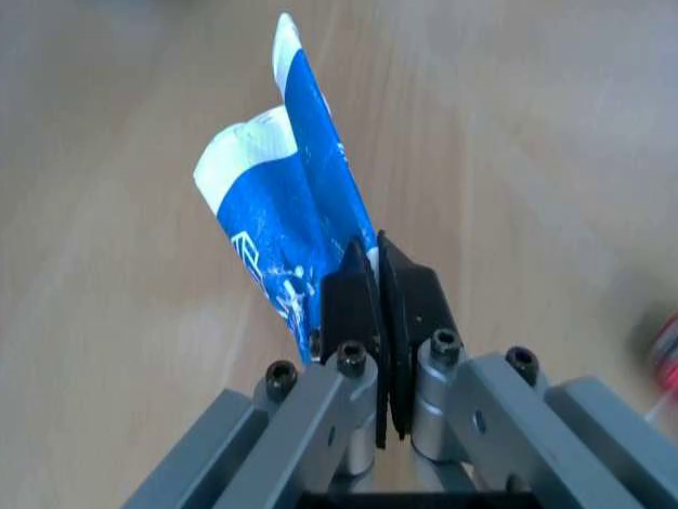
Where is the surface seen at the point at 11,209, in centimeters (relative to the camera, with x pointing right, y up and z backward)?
(-29.8, 3.1, -31.2)

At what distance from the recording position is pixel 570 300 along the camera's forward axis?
0.264 m

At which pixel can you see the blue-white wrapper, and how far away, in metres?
[282,229], 0.158 metres

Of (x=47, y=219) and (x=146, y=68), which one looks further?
(x=146, y=68)

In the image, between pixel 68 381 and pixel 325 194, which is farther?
pixel 68 381

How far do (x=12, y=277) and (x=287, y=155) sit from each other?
0.276 metres

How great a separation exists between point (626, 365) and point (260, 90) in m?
0.359

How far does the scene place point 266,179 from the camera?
164 millimetres

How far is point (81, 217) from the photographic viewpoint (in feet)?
1.018

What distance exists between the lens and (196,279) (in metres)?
0.284

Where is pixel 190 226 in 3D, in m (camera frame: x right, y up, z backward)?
(-0.131, 0.018, -0.307)

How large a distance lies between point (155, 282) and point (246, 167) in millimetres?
166

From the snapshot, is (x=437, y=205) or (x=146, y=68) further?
(x=146, y=68)

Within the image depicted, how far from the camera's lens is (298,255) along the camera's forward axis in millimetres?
155

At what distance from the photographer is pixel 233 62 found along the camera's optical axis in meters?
0.373

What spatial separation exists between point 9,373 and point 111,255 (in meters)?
0.091

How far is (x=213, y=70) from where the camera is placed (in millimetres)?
371

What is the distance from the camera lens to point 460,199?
28.9cm
